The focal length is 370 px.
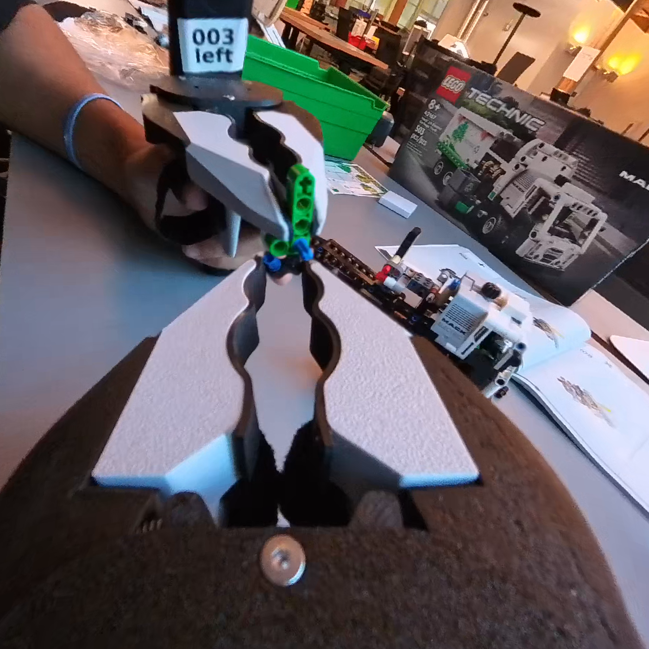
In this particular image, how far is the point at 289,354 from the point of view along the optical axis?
25.4cm

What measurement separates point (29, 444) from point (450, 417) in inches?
6.69

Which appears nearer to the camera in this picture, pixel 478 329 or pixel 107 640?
pixel 107 640

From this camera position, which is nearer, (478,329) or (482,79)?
(478,329)

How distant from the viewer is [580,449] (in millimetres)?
316

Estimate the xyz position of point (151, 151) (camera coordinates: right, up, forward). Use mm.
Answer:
(-123, 124, 245)

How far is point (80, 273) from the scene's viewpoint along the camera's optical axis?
224 millimetres

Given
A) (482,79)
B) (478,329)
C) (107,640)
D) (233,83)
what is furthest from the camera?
(482,79)

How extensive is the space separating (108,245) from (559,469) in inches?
14.12

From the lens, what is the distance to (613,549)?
0.26 m

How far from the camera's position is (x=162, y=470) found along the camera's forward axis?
0.208 feet

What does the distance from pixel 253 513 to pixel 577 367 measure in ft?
1.20

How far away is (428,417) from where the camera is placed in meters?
0.08

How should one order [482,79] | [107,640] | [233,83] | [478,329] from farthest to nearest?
[482,79], [478,329], [233,83], [107,640]

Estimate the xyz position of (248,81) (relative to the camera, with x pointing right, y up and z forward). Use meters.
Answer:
(-0.049, 0.154, 0.222)

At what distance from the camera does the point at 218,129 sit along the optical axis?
0.16 m

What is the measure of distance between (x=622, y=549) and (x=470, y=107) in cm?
54.6

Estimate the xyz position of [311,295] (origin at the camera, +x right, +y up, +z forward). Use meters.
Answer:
(-0.005, 0.010, 0.121)

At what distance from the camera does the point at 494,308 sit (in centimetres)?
28.2

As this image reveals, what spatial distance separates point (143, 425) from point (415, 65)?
200.4cm

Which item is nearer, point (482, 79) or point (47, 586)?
point (47, 586)

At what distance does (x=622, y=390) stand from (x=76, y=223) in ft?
1.70

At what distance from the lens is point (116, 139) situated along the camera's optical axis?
0.27 meters
